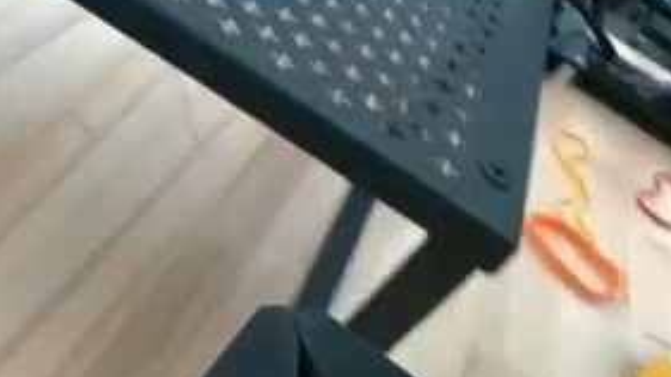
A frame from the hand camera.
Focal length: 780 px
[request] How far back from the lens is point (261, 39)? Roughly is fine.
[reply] From the viewpoint of this photo, point (261, 39) is 20 centimetres away.
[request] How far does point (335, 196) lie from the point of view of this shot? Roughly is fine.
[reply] The range from the camera to point (335, 196) is 41 centimetres.
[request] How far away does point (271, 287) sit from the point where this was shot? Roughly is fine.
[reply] Along the camera's viewing axis, point (271, 287) is 34 centimetres out.
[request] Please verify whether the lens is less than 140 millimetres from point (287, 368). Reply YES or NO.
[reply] YES
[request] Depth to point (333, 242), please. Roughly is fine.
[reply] The distance from the camera to point (333, 242) is 38 centimetres.
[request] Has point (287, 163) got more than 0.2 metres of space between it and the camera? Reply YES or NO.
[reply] YES
